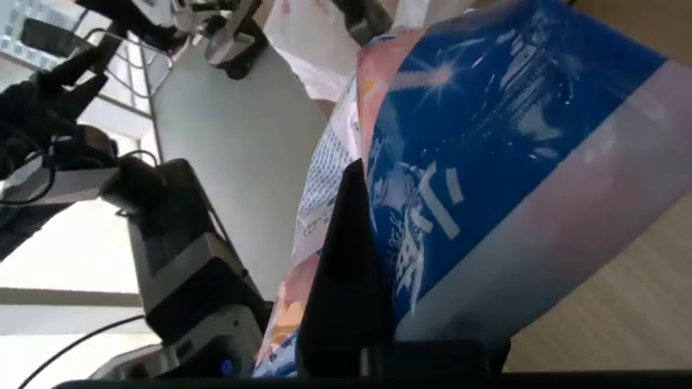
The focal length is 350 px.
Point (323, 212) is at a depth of 124 millimeters.
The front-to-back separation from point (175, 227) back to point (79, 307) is 1074 millimeters.
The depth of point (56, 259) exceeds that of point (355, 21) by 1285 millimeters.
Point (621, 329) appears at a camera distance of 293 millimeters.
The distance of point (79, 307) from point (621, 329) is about 2000 millimeters.
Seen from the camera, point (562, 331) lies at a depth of 315 millimeters.
